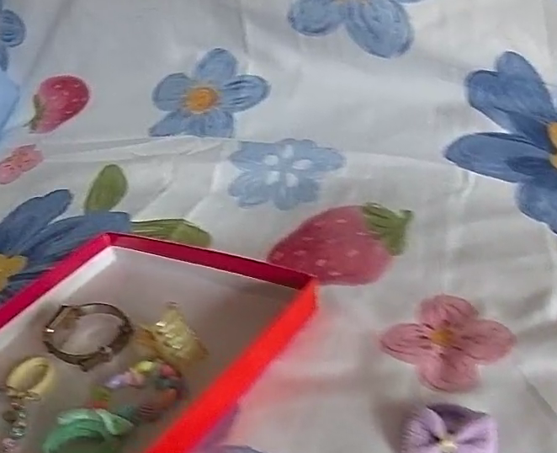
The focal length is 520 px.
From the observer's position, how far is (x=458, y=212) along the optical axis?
16.46 inches

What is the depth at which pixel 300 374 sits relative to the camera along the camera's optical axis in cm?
30.2

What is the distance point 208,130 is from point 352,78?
0.174m

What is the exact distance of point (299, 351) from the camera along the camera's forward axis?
1.047ft

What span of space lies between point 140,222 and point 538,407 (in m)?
0.384

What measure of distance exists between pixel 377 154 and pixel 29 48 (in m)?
0.542

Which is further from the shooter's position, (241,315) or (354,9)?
(354,9)

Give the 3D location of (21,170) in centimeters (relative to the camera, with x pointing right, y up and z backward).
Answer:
(-32.8, 8.5, -62.0)

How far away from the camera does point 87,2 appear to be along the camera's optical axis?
63.0 cm

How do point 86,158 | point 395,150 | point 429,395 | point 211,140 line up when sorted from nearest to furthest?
point 429,395 < point 395,150 < point 211,140 < point 86,158

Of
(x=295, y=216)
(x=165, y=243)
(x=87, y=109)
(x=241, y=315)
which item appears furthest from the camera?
(x=87, y=109)

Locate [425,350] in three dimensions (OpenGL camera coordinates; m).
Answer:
(0.093, -0.071, -0.305)

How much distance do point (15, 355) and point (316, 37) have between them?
451 mm

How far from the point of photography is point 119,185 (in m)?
0.550

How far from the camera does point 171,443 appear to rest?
23.7 cm

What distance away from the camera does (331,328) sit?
335 mm

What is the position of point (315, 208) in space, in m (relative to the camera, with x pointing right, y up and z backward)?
(0.034, 0.017, -0.470)

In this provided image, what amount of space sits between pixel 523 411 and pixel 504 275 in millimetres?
116

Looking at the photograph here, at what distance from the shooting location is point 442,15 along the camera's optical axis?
51.7 centimetres

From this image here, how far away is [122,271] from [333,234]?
182 millimetres

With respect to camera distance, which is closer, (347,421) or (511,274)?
(347,421)

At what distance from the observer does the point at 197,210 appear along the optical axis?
50.3 centimetres

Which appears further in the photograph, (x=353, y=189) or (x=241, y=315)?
(x=353, y=189)
